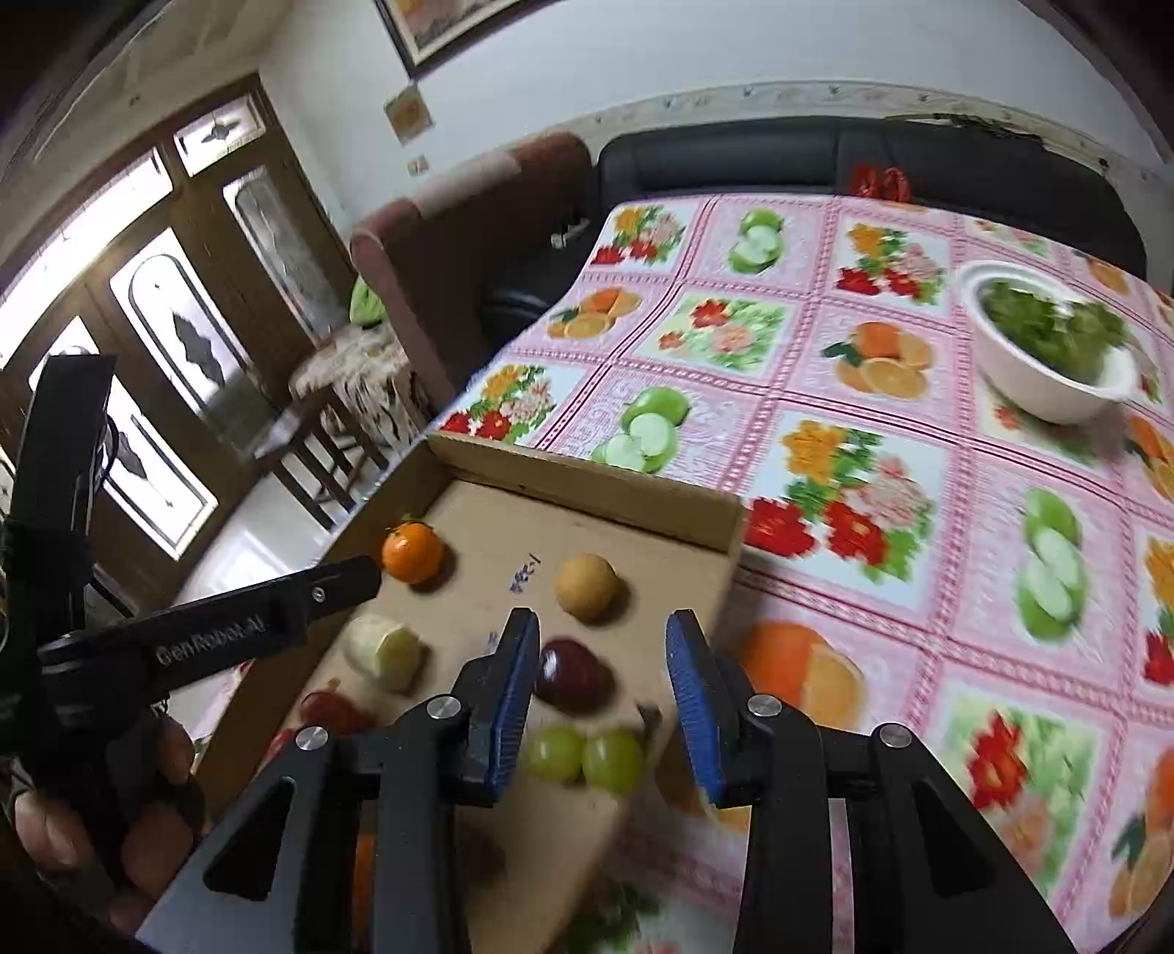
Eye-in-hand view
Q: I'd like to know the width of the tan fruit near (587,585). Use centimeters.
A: The tan fruit near (587,585): about 2.7 centimeters.
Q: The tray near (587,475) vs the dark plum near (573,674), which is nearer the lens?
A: The dark plum is closer.
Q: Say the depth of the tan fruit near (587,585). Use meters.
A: Maybe 0.186 meters.
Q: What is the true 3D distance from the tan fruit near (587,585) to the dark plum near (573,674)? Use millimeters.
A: roughly 38 millimeters
